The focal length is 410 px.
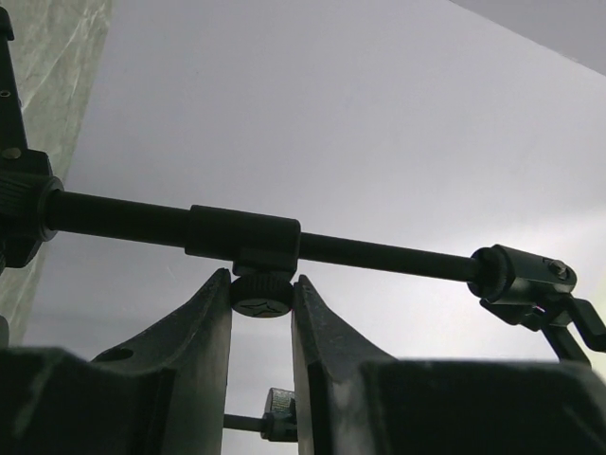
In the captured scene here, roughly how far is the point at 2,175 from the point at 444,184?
1.913ft

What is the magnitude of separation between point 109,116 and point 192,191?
13.1 centimetres

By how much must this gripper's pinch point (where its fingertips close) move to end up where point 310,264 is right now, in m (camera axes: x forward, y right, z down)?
(0.420, 0.023, 0.033)

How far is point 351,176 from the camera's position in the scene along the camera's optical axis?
0.576m

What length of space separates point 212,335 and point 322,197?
48.4 centimetres

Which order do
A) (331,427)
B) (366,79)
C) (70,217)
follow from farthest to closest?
(366,79)
(70,217)
(331,427)

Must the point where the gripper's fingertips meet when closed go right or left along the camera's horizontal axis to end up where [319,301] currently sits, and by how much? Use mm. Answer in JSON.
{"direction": "right", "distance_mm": 19}

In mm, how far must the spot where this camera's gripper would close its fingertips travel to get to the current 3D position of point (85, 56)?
360

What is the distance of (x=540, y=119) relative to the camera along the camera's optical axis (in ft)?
2.165

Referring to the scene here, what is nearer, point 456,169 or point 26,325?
point 26,325

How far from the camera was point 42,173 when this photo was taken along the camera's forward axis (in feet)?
0.479

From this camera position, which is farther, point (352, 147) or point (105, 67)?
point (352, 147)

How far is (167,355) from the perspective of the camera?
0.236ft

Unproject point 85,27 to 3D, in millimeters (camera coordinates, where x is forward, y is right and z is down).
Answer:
(364, -200, -184)

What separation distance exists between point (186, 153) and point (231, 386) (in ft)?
1.039

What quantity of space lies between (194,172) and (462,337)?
18.91 inches

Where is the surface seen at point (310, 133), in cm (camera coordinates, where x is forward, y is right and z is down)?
(55.3, 0.9, -12.7)

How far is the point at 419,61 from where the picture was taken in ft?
1.941

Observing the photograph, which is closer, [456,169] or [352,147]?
[352,147]

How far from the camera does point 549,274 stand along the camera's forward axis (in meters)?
0.192

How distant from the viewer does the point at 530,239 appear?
0.679 meters

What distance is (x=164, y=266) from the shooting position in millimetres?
511

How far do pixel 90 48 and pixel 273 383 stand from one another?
0.465 m

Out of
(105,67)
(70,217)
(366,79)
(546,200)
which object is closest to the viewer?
(70,217)

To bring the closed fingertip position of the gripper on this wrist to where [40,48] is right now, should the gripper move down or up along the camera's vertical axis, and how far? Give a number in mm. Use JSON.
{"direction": "up", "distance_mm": 147}

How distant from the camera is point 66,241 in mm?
471

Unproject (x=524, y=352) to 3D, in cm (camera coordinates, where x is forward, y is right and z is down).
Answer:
(69.4, 36.7, 20.7)
